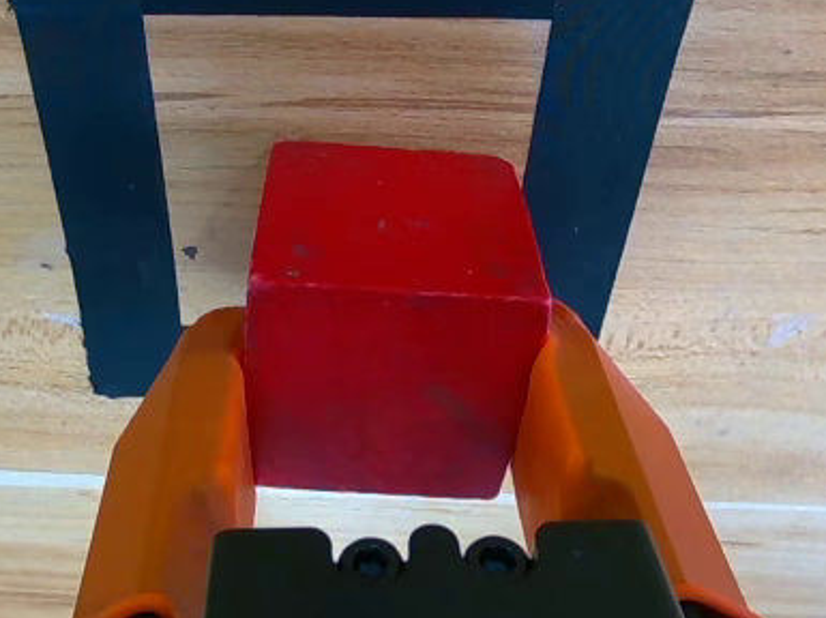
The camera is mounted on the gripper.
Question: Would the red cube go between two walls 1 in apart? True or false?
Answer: False

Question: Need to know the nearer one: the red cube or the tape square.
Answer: The red cube

